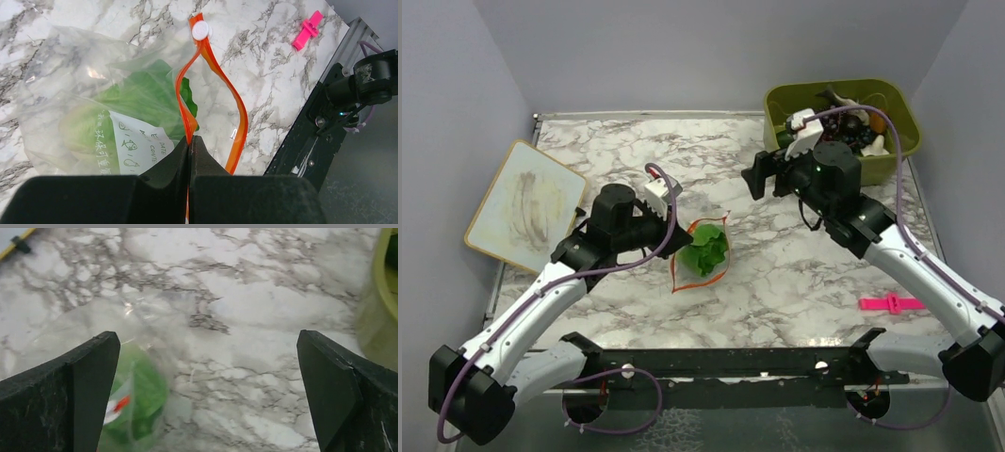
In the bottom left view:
How far should I advance the hand so its fingertips are level with the olive bin seen at (396, 332)?
[A] 7.8 centimeters [B] 5.1 centimeters
A

Relative to the TCP, is the olive bin seen at (396, 332) off to the right?
[A] Yes [B] No
A

